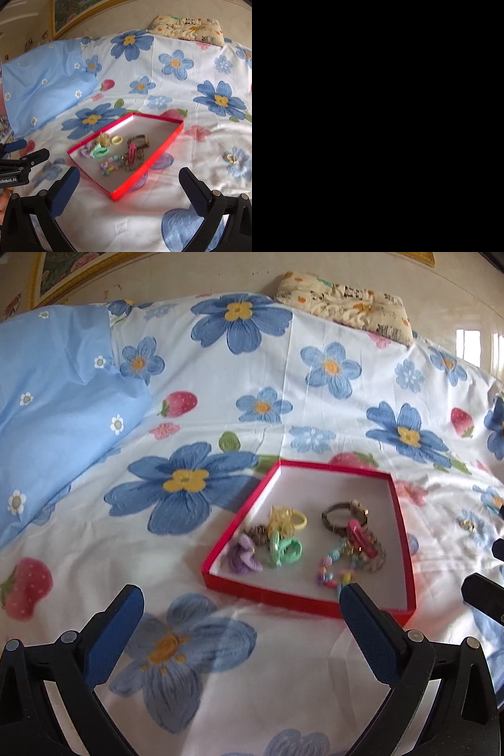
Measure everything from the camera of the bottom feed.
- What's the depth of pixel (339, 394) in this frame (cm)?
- 58.6cm.
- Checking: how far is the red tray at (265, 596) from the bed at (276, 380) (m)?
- 0.570m.
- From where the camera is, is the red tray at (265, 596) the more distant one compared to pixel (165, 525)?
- Nope.
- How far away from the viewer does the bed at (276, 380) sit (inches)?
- 23.2in.
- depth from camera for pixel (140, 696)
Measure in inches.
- 5.0in.
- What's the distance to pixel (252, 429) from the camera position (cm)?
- 54.8cm.
